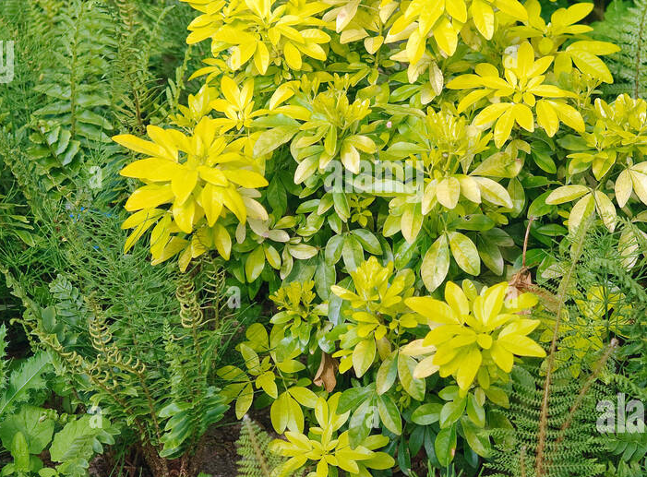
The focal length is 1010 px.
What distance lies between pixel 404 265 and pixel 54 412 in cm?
100

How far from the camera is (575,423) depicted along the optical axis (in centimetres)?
225

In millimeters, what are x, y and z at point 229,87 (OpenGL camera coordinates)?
(-239, 386, -2577)

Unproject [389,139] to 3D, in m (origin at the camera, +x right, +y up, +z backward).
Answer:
(0.17, 0.26, -2.60)

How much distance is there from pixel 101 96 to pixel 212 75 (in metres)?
0.43

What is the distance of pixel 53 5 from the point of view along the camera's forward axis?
11.1 ft

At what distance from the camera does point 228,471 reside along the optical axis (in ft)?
8.88

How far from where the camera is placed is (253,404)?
9.32 feet

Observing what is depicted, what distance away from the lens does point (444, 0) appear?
7.99ft

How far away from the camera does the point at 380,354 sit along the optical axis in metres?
2.45

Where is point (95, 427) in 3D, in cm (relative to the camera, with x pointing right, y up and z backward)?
(-56, -47, -254)

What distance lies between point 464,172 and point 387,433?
71cm

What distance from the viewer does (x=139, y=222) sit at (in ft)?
7.96

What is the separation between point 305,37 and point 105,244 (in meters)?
0.73

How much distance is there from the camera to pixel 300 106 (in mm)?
2520

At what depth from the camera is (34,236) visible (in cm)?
288

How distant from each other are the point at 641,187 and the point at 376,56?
80 cm

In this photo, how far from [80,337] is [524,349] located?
1.23 m

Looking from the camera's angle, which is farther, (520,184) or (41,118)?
(41,118)

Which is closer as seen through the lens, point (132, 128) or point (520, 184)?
point (520, 184)
